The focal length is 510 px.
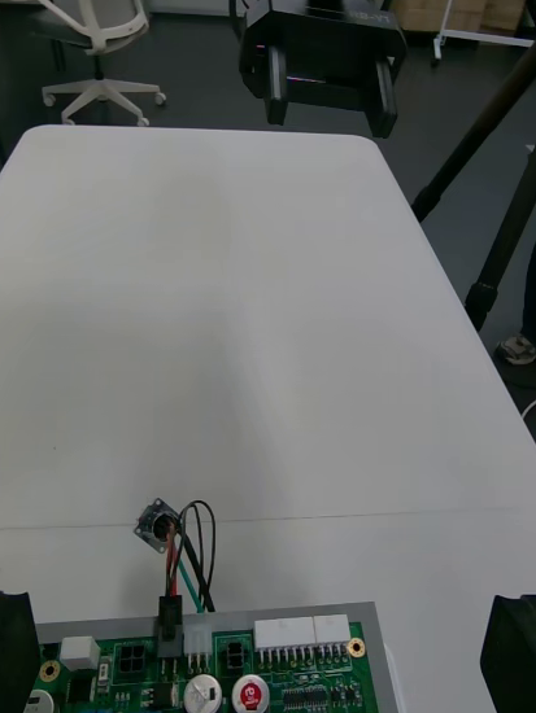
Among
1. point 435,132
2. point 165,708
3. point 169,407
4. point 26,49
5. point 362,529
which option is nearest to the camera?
point 165,708

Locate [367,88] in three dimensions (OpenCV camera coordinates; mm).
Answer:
(76, -204, 387)

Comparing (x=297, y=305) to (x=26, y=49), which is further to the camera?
(x=26, y=49)

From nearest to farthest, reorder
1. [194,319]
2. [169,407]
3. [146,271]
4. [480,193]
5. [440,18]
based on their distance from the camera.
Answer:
[169,407]
[194,319]
[146,271]
[480,193]
[440,18]

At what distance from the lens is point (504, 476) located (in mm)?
525

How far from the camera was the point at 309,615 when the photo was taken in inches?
10.66

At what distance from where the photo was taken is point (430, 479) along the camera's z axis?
1.693ft

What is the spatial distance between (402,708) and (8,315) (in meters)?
0.591

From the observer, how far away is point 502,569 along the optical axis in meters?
0.454

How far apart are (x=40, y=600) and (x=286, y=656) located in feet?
0.813

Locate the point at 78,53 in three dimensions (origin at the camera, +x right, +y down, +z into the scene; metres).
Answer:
(-1.307, -2.093, 3.507)

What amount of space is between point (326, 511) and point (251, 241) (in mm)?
453

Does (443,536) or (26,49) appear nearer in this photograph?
(443,536)

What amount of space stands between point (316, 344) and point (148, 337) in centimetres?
20.7

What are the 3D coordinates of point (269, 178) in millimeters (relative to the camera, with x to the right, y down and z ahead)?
(2, -329, 943)

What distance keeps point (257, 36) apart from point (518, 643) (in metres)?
0.390

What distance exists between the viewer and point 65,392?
55.9 cm

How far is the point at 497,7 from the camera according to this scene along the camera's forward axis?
4215 mm

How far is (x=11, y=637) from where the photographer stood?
0.291 feet

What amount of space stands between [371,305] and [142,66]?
3604mm

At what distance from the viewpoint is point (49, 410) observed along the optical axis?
54.0 centimetres

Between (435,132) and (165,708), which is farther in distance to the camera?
(435,132)

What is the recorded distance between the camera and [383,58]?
376 millimetres
